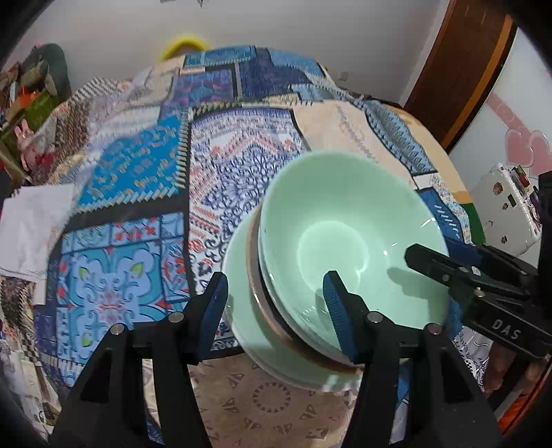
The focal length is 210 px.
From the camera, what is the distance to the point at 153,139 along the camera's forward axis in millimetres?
274

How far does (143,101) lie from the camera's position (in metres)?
0.420

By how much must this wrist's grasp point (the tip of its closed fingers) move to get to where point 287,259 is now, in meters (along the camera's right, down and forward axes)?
(0.007, -0.010, 0.009)

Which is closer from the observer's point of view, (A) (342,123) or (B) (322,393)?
(B) (322,393)

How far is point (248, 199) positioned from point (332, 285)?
0.478 ft

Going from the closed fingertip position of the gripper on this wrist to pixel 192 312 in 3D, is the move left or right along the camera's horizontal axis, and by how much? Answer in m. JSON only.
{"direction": "left", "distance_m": 0.035}

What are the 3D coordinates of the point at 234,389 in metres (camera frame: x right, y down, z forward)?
(-0.034, 0.133, 0.127)

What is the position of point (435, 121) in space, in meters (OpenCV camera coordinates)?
(1.503, -0.961, 1.410)

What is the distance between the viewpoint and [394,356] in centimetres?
5.1

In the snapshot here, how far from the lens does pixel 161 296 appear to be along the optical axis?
0.170 meters

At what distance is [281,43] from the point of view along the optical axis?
1.113 meters

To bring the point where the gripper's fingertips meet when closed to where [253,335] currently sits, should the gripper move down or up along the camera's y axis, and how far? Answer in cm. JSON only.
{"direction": "down", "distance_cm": 4.5}

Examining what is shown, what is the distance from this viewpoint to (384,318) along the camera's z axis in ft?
0.230

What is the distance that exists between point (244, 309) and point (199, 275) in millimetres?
64

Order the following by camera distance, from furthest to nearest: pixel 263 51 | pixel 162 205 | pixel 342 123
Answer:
1. pixel 263 51
2. pixel 342 123
3. pixel 162 205

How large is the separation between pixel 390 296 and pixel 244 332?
113 millimetres

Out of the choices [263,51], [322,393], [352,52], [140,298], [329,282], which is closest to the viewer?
[329,282]

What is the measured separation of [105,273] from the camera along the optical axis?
0.542 ft

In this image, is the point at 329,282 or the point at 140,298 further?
the point at 140,298

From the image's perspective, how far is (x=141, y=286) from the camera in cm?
17.0

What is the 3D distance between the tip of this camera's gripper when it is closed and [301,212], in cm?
5.0

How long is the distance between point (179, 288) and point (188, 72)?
68.4 cm

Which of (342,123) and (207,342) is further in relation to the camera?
(342,123)

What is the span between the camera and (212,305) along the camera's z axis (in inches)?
3.44

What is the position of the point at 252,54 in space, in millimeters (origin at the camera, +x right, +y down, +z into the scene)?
(-87, -588, 565)

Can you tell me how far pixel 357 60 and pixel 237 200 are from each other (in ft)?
6.267

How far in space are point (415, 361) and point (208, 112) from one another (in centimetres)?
37.8
